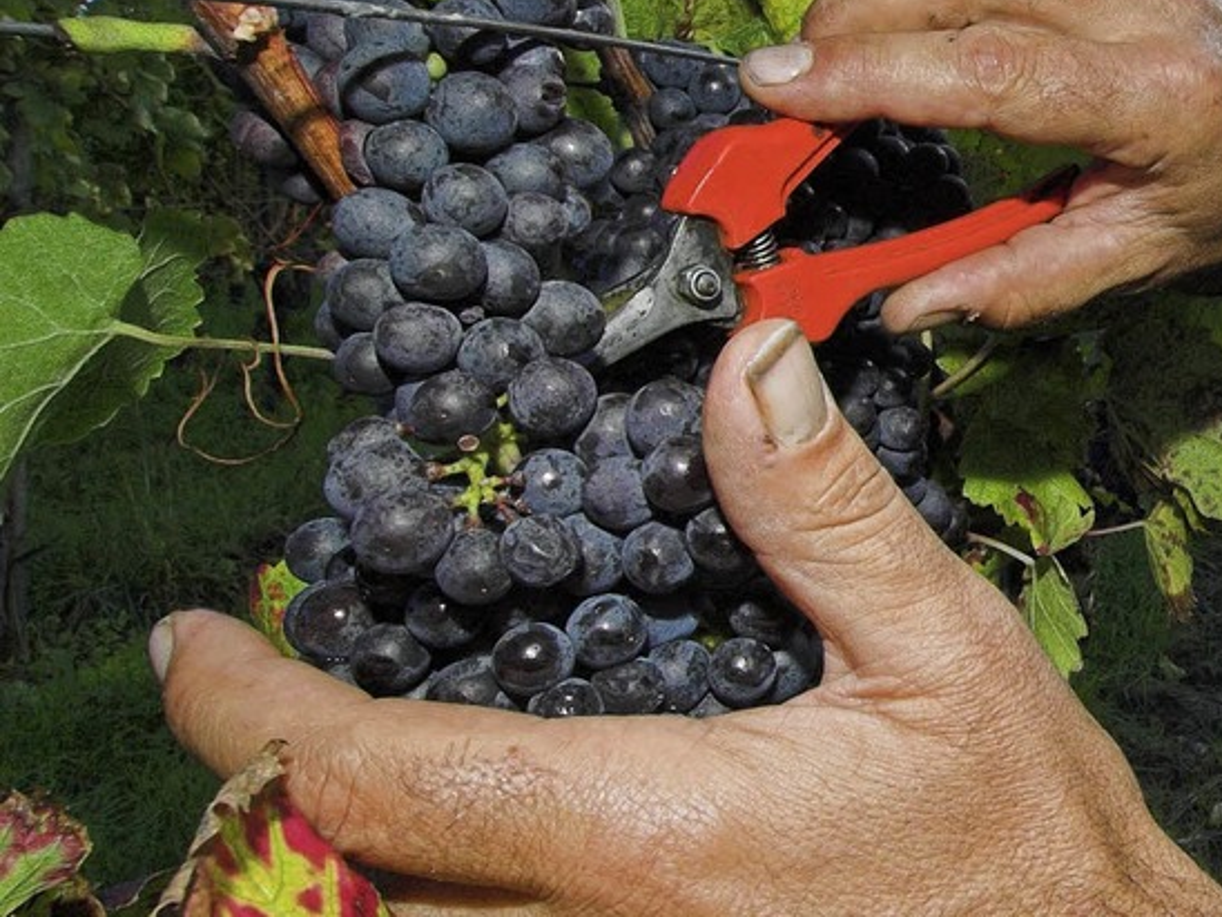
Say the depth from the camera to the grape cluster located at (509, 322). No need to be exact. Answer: roughly 0.39 m
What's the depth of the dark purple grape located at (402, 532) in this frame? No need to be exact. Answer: roughly 0.39 m
